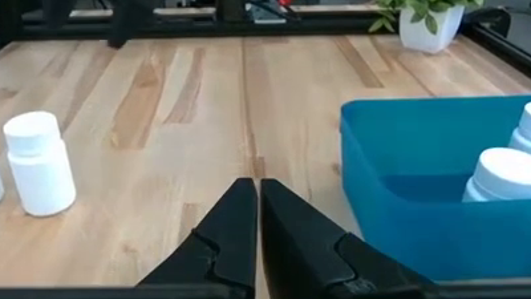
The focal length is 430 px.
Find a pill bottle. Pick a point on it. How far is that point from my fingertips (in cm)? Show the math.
Where the fingertips would meet: pixel (267, 200), depth ≈ 10.9 cm
Pill bottle: pixel (39, 162), depth ≈ 30.6 cm
Ahead = object depth − fingertip depth = 30.6 − 10.9 = 19.7 cm
Right of the fingertips ≈ -14.3 cm
Down from the fingertips ≈ 0.7 cm
Total distance = √(ahead² + right² + down²) = √(19.7² + (-14.3)² + 0.7²) = 24.4 cm
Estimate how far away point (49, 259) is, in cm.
29.2
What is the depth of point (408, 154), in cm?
37.7
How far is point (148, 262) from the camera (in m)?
0.288
